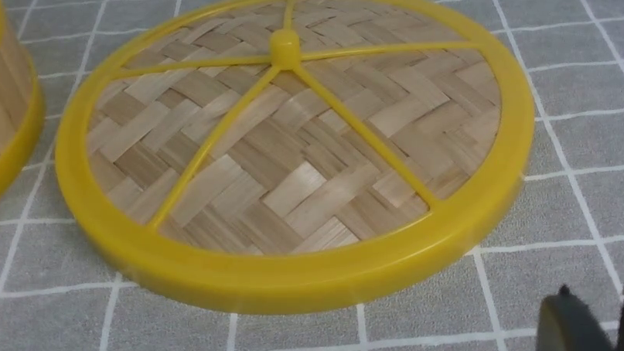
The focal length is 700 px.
Query: Tell me the distance between the camera and the spot at (254, 253).
Result: Roughly 0.271 meters from the viewpoint.
Query: please estimate depth for the spot at (374, 208)
Result: 0.278 meters or so.
Query: Can you tell how far the spot at (213, 201) is from the camera?
Result: I'd estimate 0.288 meters.
Query: How far away from the viewer does the spot at (425, 272) sit?
Result: 0.273 meters.
